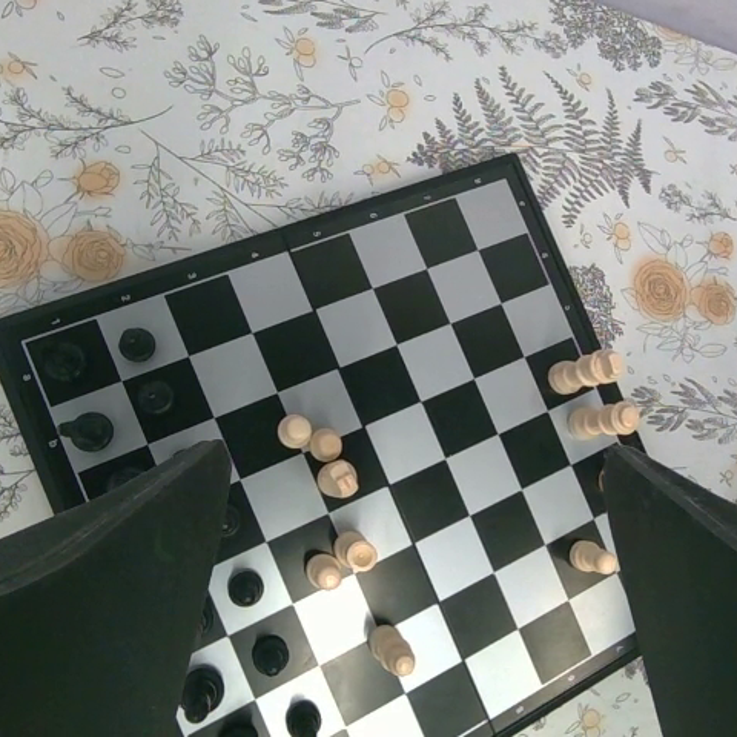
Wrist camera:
Operator: gripper to the tan pawn seen at (590, 559): go left or go right?
Robot: Right
Operator: Along the tool's pointing axis, how far past the tip is the board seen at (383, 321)?
Robot: 15.7 cm
Operator: left or right for the flowery table cover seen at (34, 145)
Robot: Left
Operator: how far away is the tan pawn seen at (590, 559) from the camera in this shot
Robot: 34.1 cm
Operator: How much lateral travel brings the tool tip in line with the board?
Robot: Left by 2.1 cm
